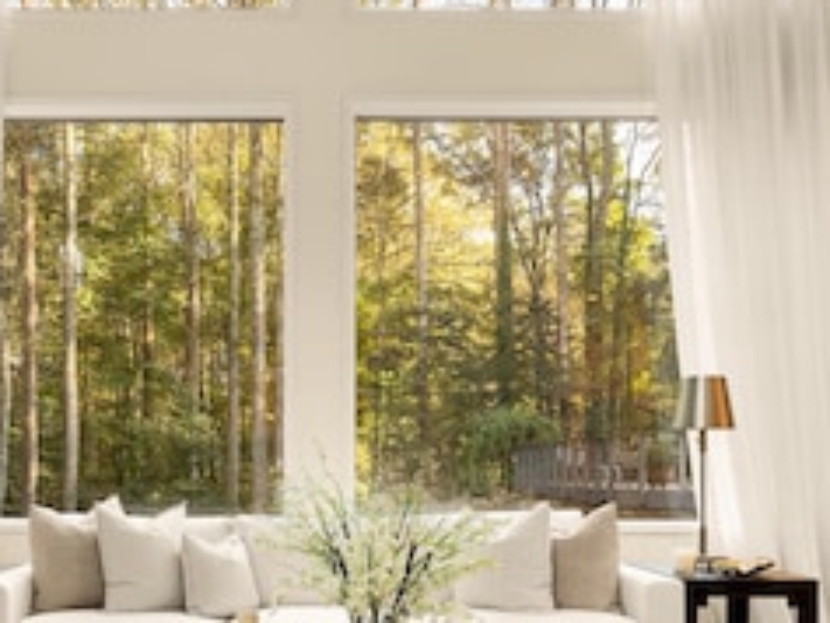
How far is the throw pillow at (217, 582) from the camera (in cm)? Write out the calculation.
Opposite edges: (225, 535), (225, 620)
Physical span ≈ 31.3 cm
Span in the image = 620 - 535 = 85 px
Focal length ≈ 1280 px
Depth = focal length · physical span / span in the image = 1280 · 31.3 / 85 = 471.3 cm
